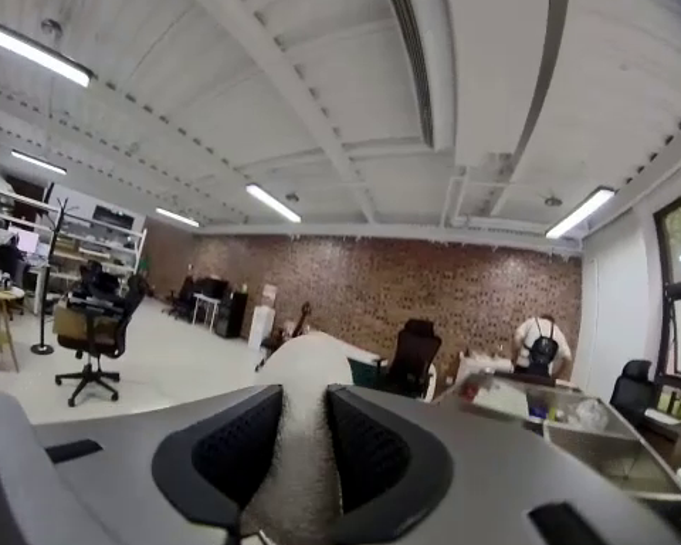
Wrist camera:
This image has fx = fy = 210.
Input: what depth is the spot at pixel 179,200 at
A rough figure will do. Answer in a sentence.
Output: The distance between the lens and the spot at pixel 179,200 is 3.9 m.
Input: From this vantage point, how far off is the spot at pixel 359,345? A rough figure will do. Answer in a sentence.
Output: The distance between the lens and the spot at pixel 359,345 is 3.8 m.
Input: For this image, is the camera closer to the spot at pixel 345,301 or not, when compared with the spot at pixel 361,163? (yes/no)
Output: No.
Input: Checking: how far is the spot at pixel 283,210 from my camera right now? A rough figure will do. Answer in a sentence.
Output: From the viewpoint of this photo, the spot at pixel 283,210 is 3.2 m away.
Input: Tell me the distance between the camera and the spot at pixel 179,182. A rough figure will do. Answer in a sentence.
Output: The spot at pixel 179,182 sits 3.1 m from the camera.
